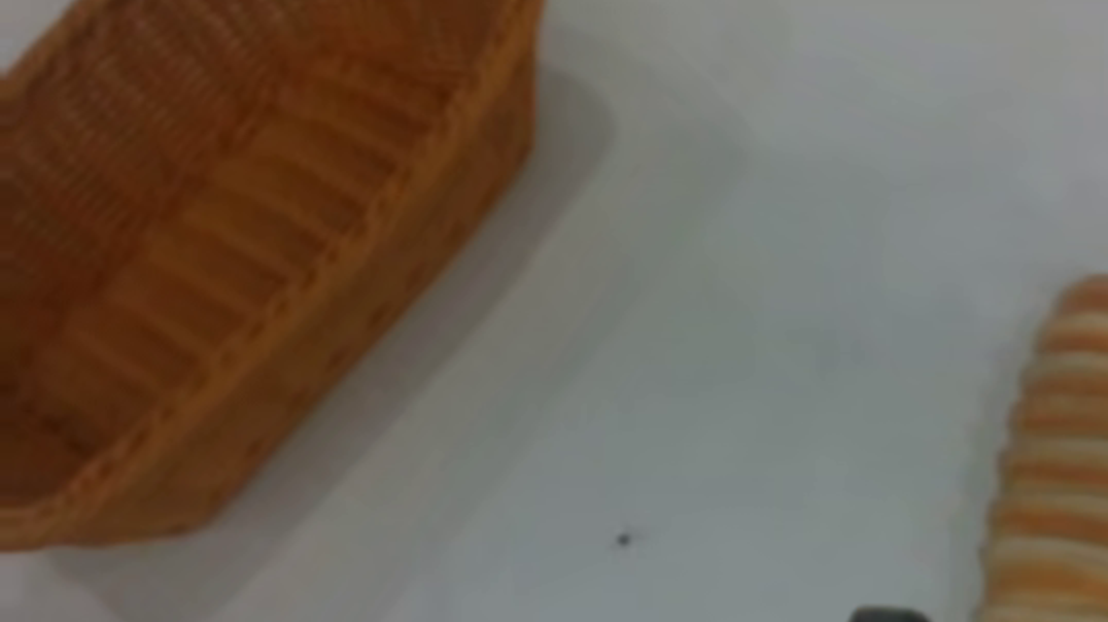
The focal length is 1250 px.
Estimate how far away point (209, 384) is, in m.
0.41
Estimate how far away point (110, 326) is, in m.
0.55
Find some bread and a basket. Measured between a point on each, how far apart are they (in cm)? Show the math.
Bread: pixel (1096, 520), depth ~ 37.3 cm
Basket: pixel (268, 128), depth ~ 58.1 cm
Gap in the image plane ~ 34.6 cm
Depth gap = 58.1 - 37.3 = 20.8 cm
Straight-line distance = sqrt(gap in the image plane**2 + depth gap**2) = sqrt(34.6**2 + 20.8**2) = 40.4 cm
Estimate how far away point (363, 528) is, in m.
0.48
